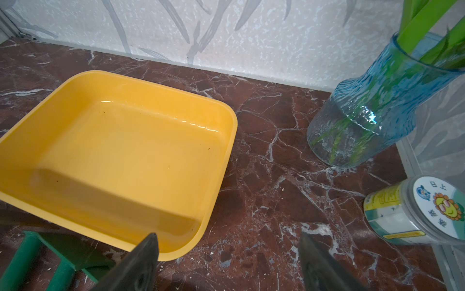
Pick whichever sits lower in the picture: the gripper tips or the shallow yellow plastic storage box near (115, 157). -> the gripper tips
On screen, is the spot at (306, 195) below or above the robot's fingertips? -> above
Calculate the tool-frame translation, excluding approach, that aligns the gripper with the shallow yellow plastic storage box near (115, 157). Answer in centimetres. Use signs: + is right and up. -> -22.4, -7.4
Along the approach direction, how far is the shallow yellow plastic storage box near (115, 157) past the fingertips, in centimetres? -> 21.7
